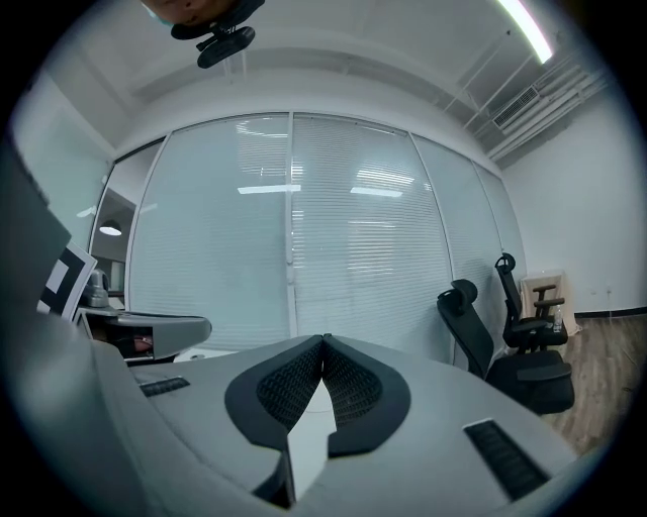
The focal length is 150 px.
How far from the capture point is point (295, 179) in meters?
0.802

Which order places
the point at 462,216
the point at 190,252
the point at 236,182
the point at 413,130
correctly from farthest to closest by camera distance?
the point at 413,130, the point at 462,216, the point at 236,182, the point at 190,252

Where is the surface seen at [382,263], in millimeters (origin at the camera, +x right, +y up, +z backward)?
(311, -32, -798)

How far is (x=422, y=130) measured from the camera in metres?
1.126

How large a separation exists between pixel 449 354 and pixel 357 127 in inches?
71.29

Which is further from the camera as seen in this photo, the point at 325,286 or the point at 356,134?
the point at 356,134

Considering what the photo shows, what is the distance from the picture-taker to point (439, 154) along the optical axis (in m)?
1.086

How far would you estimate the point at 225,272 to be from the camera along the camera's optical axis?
66.1 cm

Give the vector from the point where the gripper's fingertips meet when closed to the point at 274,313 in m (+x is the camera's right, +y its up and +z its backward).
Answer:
(-0.233, -0.212, -0.564)

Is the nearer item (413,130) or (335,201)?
(335,201)

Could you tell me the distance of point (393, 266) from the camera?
80.6 centimetres

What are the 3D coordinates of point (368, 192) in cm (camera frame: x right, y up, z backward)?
(26.0, 39.4, -86.1)

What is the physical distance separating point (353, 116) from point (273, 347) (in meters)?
1.517

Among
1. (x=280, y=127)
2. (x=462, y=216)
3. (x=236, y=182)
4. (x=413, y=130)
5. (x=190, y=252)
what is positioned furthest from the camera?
(x=413, y=130)

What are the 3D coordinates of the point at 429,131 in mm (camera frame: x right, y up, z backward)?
(1103, 1340, -1152)

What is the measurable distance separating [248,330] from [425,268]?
3.406 feet

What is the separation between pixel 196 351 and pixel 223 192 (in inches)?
32.16

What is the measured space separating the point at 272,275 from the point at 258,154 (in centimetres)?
74.6

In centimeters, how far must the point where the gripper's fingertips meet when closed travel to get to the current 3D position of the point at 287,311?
63.4

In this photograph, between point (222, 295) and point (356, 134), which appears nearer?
point (222, 295)

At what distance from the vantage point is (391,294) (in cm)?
77.7

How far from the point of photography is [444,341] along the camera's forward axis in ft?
2.564

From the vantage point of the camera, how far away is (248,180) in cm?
75.7

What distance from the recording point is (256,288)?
675 millimetres

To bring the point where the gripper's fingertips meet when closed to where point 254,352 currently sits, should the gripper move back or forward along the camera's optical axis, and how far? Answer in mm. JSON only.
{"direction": "back", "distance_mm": 27}

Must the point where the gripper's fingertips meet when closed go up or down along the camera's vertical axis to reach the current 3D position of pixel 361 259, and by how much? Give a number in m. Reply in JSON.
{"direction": "up", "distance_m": 0.044}

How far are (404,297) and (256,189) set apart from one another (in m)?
1.025
